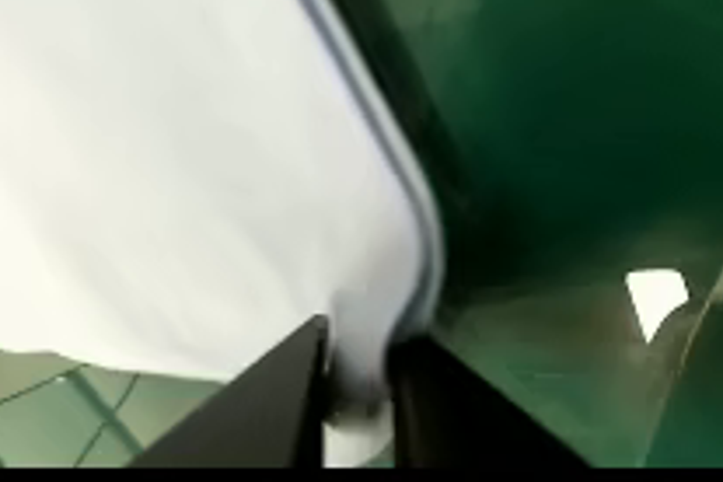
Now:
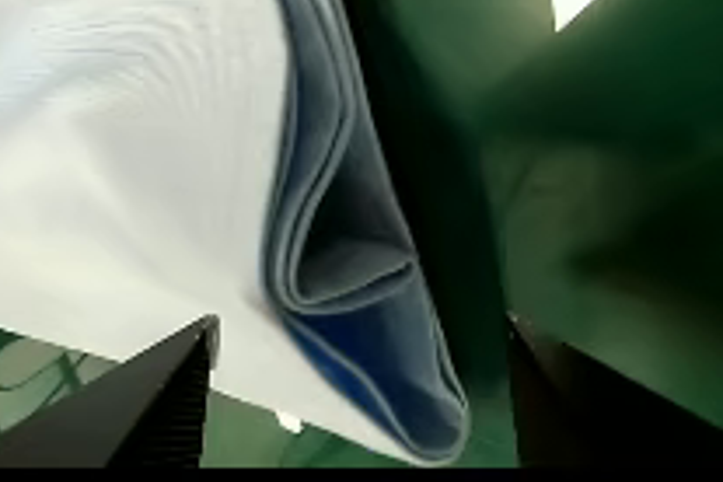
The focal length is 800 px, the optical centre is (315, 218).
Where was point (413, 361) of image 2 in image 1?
out of view
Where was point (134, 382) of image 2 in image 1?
on the gripper
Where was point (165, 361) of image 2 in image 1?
on the gripper
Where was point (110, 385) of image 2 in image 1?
on the gripper
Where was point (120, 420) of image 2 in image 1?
on the gripper
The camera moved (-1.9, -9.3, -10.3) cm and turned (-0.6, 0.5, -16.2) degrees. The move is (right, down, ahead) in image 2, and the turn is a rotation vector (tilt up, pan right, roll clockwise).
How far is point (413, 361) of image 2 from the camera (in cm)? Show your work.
In image 1: out of view, so can't triangulate
Depth by eye ≈ 20.0 cm
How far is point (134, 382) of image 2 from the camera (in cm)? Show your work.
In image 1: it moves with the camera, so can't triangulate
Depth by eye ≈ 13.1 cm
